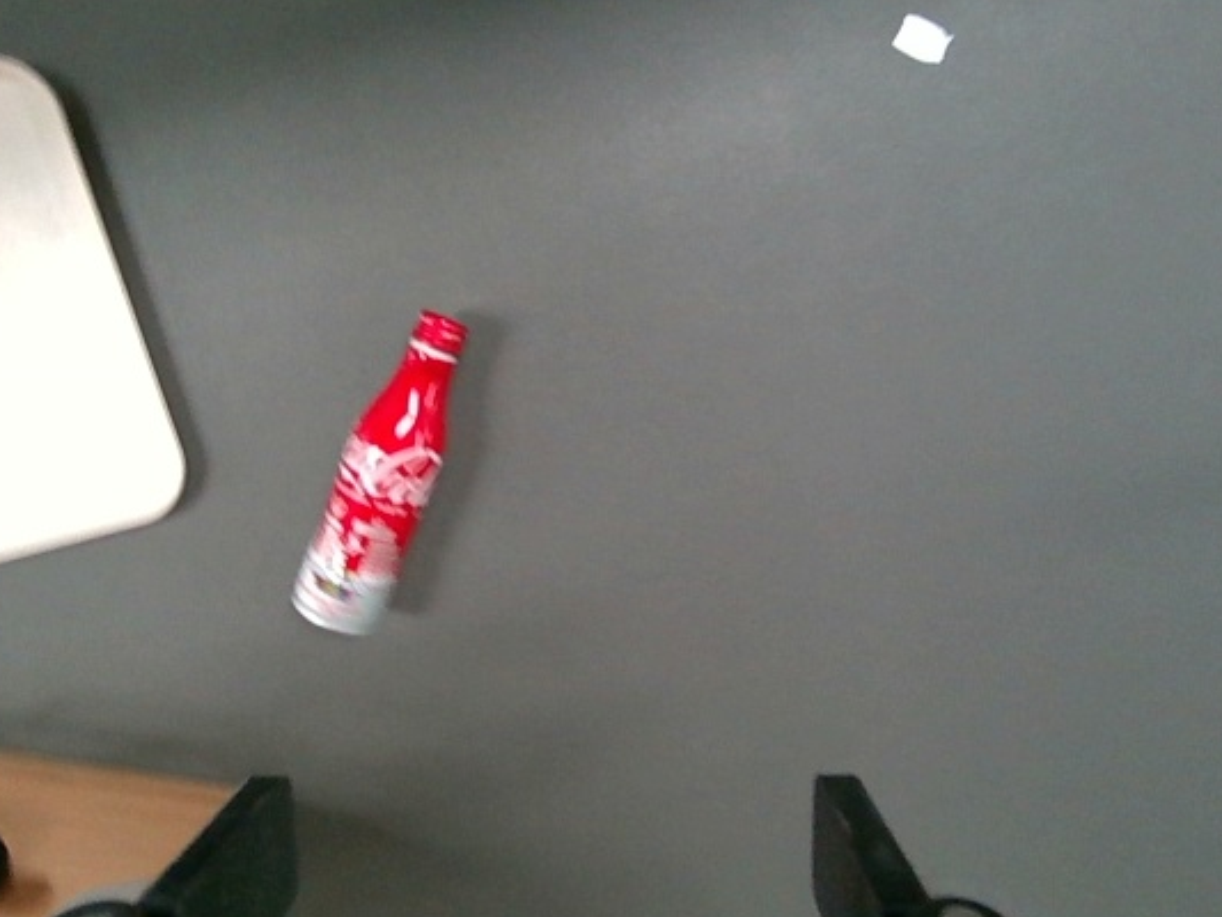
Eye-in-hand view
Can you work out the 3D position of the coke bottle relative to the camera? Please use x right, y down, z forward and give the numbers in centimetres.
(-11.9, -0.4, 47.8)
